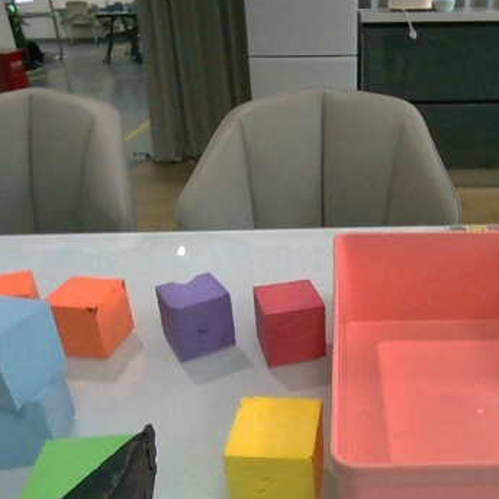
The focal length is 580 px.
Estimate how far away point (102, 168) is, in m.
0.995
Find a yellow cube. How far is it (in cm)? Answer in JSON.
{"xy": [273, 454], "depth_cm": 37.5}
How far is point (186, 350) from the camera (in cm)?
57.6
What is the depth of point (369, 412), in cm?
50.4
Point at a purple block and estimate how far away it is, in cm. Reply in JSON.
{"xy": [196, 311], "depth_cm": 56.1}
